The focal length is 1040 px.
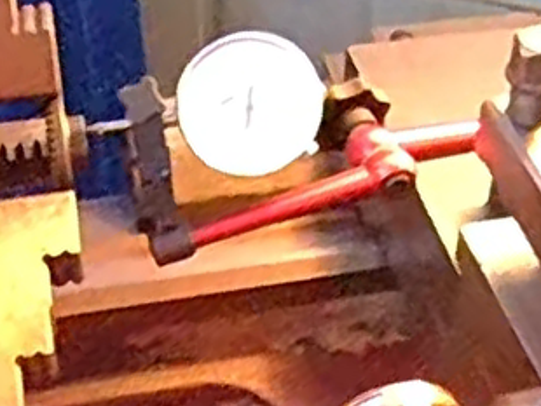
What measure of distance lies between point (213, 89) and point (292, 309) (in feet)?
0.945

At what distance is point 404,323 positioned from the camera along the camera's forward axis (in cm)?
64.4

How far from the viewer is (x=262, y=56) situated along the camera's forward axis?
400 mm

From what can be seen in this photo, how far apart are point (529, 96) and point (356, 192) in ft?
0.315

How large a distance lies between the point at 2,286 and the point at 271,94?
4.89 inches

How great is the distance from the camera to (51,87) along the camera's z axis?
374 millimetres

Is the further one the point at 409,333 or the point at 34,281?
the point at 409,333

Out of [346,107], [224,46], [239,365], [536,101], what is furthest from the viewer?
[239,365]

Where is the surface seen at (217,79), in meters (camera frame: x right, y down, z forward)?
(-0.021, -0.048, 0.398)

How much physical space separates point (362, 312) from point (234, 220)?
24.3 centimetres

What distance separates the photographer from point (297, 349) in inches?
26.40

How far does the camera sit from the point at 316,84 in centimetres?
40.4

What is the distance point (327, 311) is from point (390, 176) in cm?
24.2

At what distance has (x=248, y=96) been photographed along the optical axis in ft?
1.316

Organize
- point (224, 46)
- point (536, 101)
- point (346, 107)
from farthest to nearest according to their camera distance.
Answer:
point (346, 107), point (224, 46), point (536, 101)

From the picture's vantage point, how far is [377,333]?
65.4 centimetres

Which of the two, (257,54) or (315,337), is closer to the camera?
(257,54)

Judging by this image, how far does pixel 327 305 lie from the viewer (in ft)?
2.145

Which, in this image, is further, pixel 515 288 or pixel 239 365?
pixel 239 365

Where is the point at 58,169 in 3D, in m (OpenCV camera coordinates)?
(-0.078, -0.012, 0.384)

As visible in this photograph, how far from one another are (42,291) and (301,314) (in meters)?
0.320

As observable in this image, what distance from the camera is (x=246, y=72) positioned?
1.312 ft

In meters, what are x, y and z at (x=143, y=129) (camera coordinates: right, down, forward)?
(-0.050, -0.029, 0.408)
